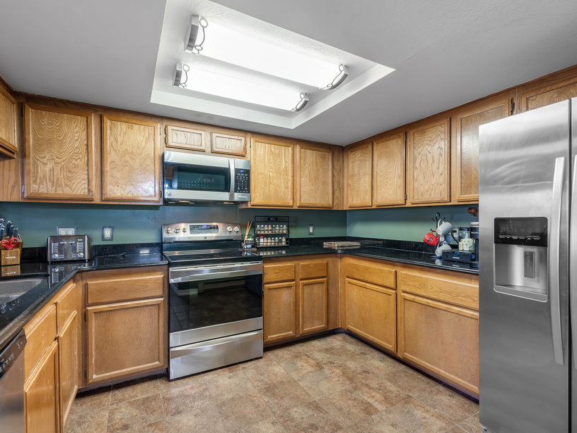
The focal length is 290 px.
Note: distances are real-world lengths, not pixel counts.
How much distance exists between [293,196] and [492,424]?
2.41 m

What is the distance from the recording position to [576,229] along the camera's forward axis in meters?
1.24

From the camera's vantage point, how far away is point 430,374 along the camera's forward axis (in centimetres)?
223

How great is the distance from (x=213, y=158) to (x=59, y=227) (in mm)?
1403

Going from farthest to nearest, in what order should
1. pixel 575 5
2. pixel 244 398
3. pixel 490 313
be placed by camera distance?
pixel 244 398 → pixel 490 313 → pixel 575 5

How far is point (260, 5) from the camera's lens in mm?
1282

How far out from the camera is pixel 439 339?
2093 millimetres

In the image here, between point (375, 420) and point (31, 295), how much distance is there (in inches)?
77.3

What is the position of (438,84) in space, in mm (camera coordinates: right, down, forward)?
(1004, -882, 1939)

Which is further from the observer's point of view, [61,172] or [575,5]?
[61,172]

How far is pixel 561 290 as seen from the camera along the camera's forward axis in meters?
1.29

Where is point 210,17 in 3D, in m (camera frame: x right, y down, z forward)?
(-0.40, -1.02, 1.52)

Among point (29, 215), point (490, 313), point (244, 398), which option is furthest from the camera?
point (29, 215)

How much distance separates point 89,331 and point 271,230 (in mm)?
1891

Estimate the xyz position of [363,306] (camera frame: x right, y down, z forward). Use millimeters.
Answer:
(728, 877, 2787)

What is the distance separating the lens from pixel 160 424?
175 centimetres

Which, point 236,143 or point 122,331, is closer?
point 122,331

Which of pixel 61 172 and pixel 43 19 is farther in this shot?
pixel 61 172

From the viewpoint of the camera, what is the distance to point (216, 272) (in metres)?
2.39

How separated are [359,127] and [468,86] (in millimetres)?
1032

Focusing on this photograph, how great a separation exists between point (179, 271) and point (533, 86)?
9.09 ft

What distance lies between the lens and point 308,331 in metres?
2.88

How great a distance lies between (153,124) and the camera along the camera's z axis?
259 centimetres
